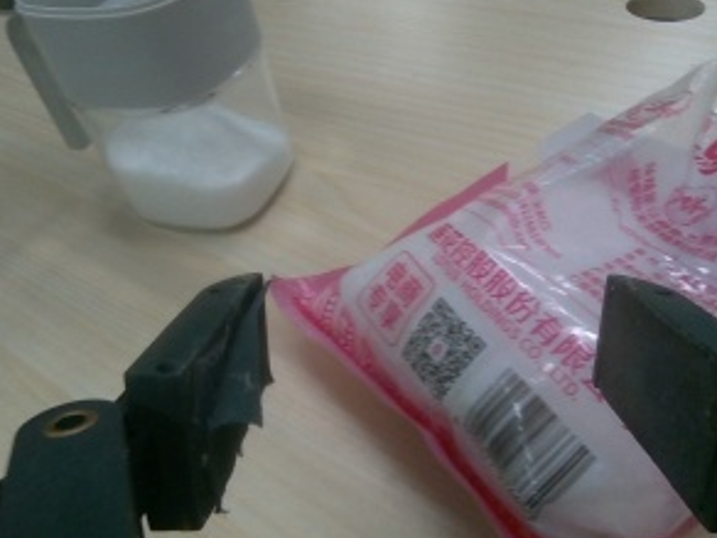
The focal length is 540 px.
Where along the depth axis is the bag at (624, 259), counting from the camera? 0.147 metres
Where along the depth axis is pixel (87, 406), counting from the camera? 0.067 metres
Where along the depth axis is pixel (624, 288), counting from the camera? 0.088 metres
Where along the depth axis is pixel (516, 128), counting from the camera? 0.281 metres
Where along the depth axis is pixel (546, 492), counting from the camera? 0.116 metres
Where along the depth axis is pixel (165, 210), counting from the camera? 0.250 metres
i need the depth for pixel (60, 391) 0.208 metres
